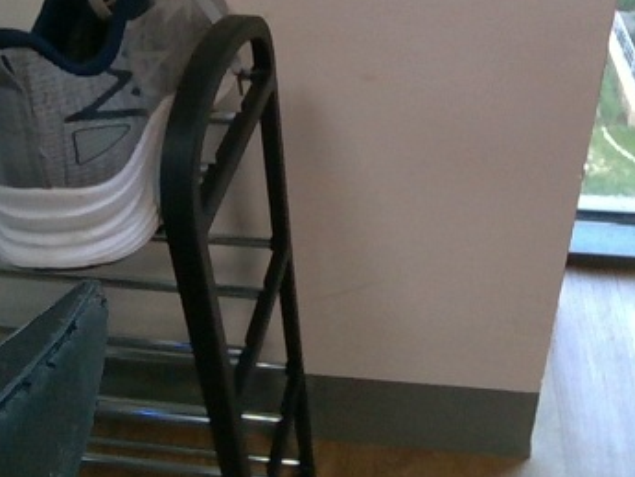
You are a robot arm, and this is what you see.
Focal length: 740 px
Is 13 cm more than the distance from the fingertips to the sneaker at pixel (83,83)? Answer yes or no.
no

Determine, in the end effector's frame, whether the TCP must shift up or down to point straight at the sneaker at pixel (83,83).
down

